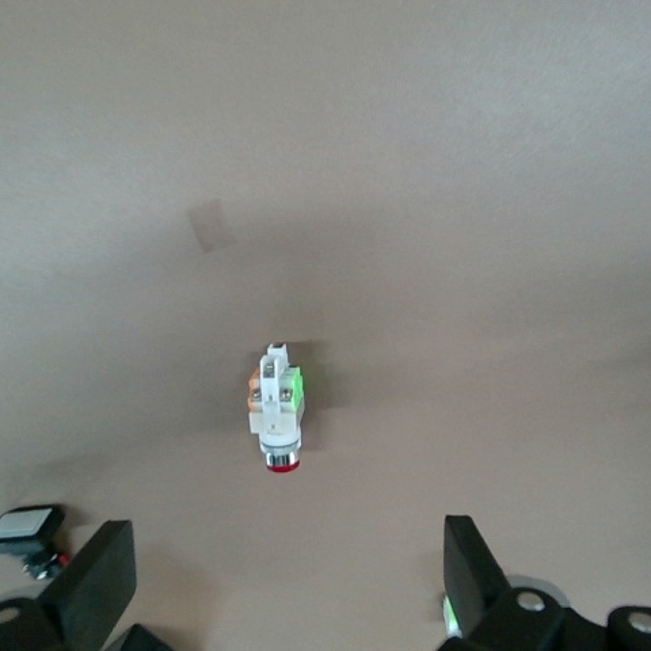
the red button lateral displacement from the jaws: left: 0.020 metres
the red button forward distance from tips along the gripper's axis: 0.167 metres
